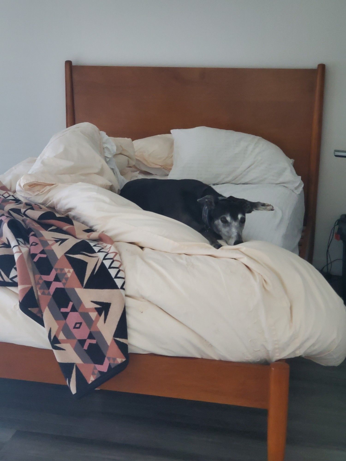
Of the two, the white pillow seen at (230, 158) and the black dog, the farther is the white pillow.
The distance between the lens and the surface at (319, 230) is 3.9 m.
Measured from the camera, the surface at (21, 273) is 2.3 m away.
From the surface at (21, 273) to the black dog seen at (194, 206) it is 1.0 m.
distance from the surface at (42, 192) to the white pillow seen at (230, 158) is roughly 1.2 m
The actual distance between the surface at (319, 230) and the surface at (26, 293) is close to 2.2 m.
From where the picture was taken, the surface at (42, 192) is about 2.8 m away.
